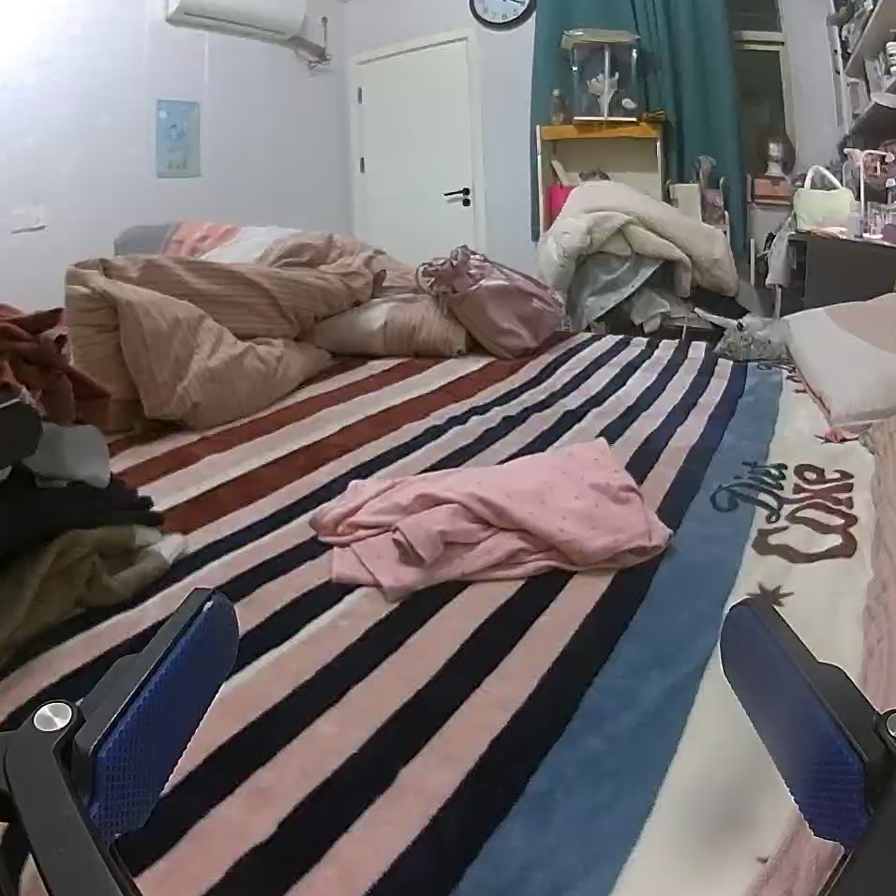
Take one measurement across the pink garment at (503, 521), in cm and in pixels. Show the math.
Real span ≈ 28.0 cm
Opposite edges: (334, 550), (641, 498)
Apparent span = √((641 − 334)² + (550 − 498)²) = 311 px
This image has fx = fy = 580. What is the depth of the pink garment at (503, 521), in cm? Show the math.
Depth = focal length × real span ÷ apparent span = 580 × 28.0 ÷ 311 = 52.2 cm
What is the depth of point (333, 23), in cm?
321.7
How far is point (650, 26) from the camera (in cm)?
247.8
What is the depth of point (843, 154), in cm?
230.6
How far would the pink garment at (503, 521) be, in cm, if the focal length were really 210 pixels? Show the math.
Depth = focal length × real span ÷ apparent span = 210 × 28.0 ÷ 311 = 18.9 cm
